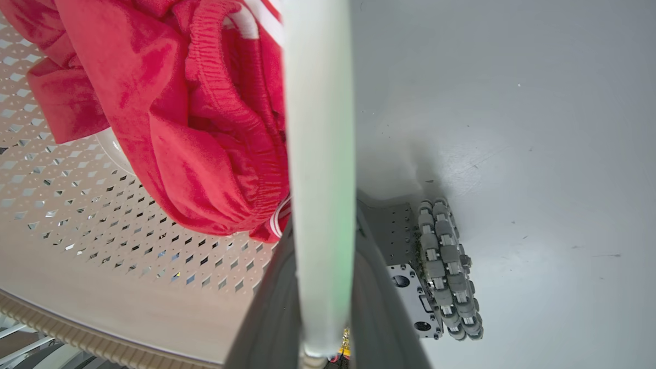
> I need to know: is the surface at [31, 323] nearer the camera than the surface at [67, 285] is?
yes
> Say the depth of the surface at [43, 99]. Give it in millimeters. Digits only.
192
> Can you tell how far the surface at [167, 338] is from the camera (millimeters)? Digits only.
158
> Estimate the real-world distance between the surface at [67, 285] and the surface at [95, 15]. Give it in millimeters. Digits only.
188
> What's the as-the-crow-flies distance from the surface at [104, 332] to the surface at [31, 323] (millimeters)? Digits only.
51
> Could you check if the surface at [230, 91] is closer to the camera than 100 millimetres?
no
